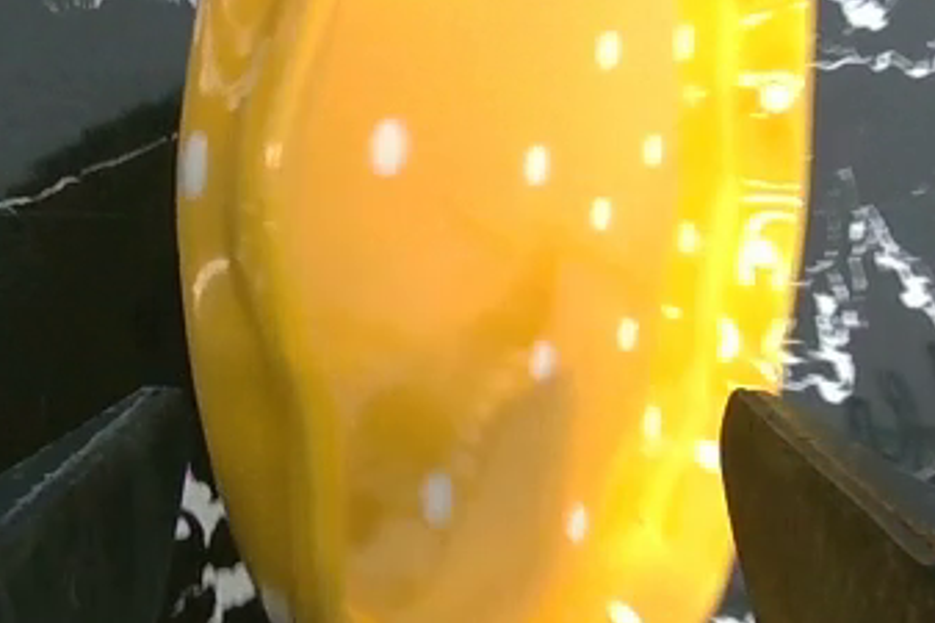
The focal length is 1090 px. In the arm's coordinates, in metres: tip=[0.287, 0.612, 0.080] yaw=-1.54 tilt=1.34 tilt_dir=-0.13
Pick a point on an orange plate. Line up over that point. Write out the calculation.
Orange plate: at (496, 117)
Spot straight below the gripper: (449, 416)
Error right in the picture ≈ -0.002 m
Error up in the picture ≈ 0.038 m
Picture right, in the arm's axes = (cos(yaw), sin(yaw)) = (cos(-1.54), sin(-1.54)) = (0.031, -1.000)
Picture up, in the arm's axes = (-sin(yaw), cos(yaw)) = (1.000, 0.031)
Move = error right × picture right + error up × picture up = -0.002 × (0.031, -1.000) + 0.038 × (1.000, 0.031) = (0.038, 0.003) m
Target = tip + move = (0.287, 0.612) + (0.038, 0.003) = (0.325, 0.615) m
Distance to move = √(0.038² + 0.003²) = 0.038 m
Already lined up (within 0.02 m)? 0.038 ≥ 0.02, so no
